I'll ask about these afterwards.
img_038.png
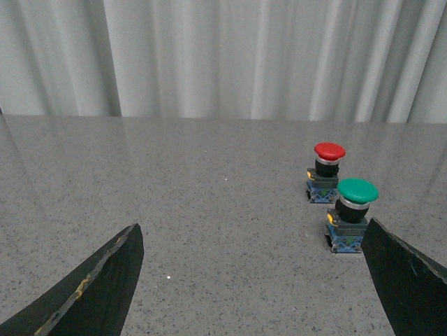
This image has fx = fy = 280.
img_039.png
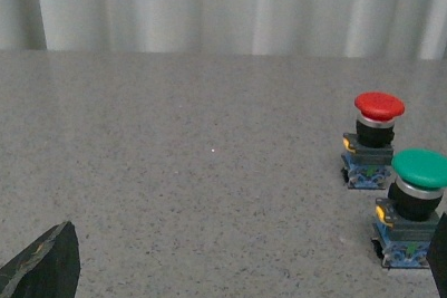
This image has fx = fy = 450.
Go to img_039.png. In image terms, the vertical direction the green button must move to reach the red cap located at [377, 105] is up.
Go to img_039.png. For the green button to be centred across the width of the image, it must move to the left.
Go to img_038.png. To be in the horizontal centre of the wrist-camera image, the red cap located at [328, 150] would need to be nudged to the left.
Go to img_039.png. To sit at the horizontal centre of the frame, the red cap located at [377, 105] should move left.
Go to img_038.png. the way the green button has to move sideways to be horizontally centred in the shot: left.
